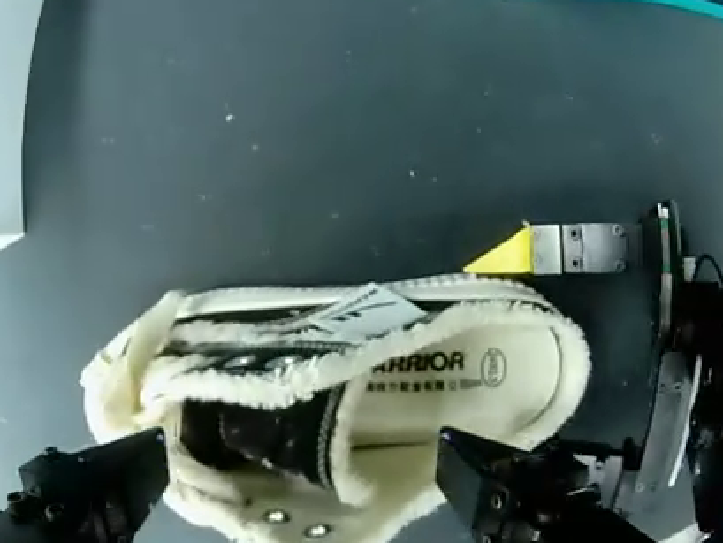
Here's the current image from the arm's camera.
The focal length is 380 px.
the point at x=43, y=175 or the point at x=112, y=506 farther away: The point at x=43, y=175.
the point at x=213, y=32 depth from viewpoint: 19.3 cm.
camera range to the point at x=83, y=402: 21.5 cm.
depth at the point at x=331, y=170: 19.2 cm.
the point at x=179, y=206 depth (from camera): 20.0 cm.
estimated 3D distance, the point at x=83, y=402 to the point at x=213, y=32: 28.5 cm.
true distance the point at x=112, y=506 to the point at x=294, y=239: 15.5 cm.
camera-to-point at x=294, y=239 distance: 19.5 cm.
